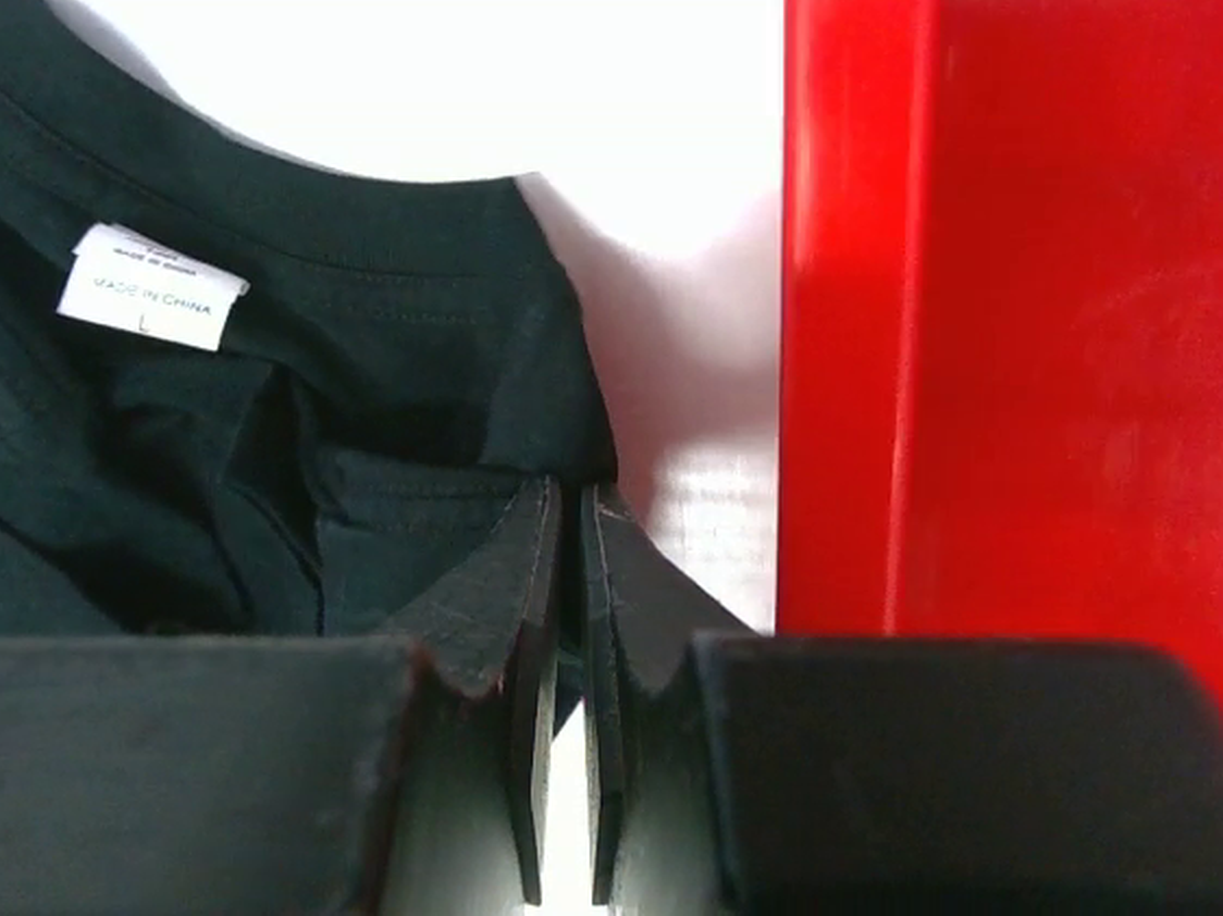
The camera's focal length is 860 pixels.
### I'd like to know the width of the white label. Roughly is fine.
16 mm.

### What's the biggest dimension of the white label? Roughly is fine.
31 mm.

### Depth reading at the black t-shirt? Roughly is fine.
168 mm.

